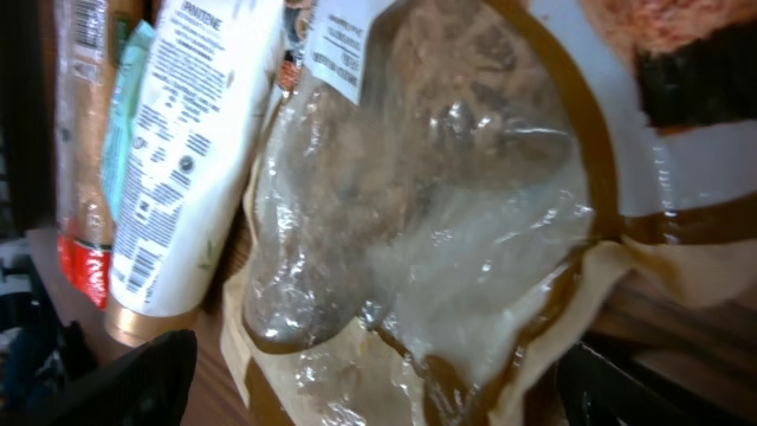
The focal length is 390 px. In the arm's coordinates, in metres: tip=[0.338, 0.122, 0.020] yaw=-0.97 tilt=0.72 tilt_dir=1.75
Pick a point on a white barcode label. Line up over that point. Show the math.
White barcode label: at (83, 24)
Going straight down, the gripper lands at: (442, 309)
Gap right in the image ~ -0.240 m
Gap up in the image ~ 0.124 m
Image right, in the arm's axes = (cos(yaw), sin(yaw)) = (cos(-0.97), sin(-0.97)) = (0.565, -0.825)
Image up, in the arm's axes = (-sin(yaw), cos(yaw)) = (0.825, 0.565)
Move = gap right * image right + gap up * image up = -0.240 * (0.565, -0.825) + 0.124 * (0.825, 0.565) = (-0.033, 0.268) m
Goal = tip + move = (0.338, 0.122) + (-0.033, 0.268) = (0.305, 0.390) m
Distance to move = sqrt((-0.033)**2 + 0.268**2) = 0.270 m
Lined up already (within 0.02 m)? 0.270 >= 0.02, so no
